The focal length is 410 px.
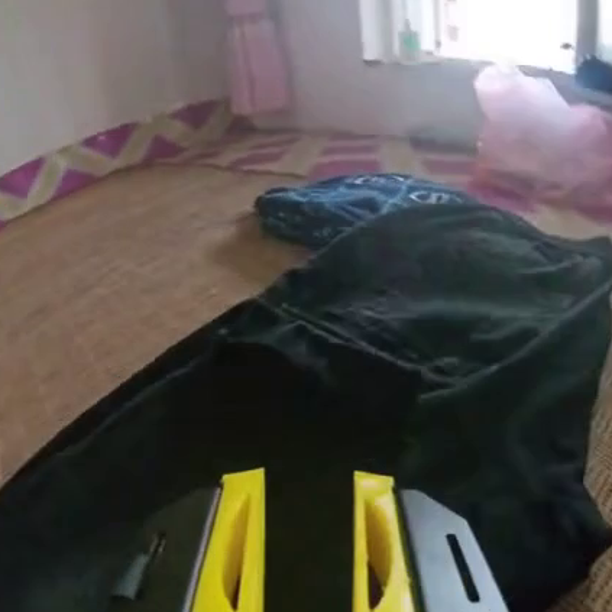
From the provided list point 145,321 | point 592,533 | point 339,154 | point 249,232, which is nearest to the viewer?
point 592,533

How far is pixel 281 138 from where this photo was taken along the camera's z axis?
5.462 feet

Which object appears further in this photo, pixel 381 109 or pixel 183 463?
pixel 381 109

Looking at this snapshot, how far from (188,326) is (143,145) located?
5.148 ft

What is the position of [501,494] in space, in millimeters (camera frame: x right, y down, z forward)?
(120, 105, 214)

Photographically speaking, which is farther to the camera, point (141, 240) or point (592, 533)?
point (141, 240)

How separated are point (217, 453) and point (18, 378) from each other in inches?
13.34

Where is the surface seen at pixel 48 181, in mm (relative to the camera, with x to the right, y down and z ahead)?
(-996, -581, 1514)

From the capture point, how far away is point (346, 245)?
0.52 meters

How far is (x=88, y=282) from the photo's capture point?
646 mm

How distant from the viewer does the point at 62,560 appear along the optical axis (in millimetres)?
209

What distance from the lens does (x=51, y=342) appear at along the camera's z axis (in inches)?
19.57

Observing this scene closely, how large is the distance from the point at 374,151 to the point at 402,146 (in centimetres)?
13.4

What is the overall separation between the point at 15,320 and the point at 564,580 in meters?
0.76

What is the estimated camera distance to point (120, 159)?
168.6 centimetres

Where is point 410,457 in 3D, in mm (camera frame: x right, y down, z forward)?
(66, 91, 238)

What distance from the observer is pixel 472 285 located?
1.401 ft

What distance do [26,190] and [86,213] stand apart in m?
0.64

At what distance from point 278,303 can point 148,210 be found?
0.68m

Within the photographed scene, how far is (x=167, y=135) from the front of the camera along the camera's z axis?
1787 millimetres

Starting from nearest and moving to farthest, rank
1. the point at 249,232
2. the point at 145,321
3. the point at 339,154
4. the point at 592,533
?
the point at 592,533 < the point at 145,321 < the point at 249,232 < the point at 339,154

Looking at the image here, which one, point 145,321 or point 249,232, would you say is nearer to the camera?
point 145,321

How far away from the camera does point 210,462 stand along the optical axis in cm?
26.2
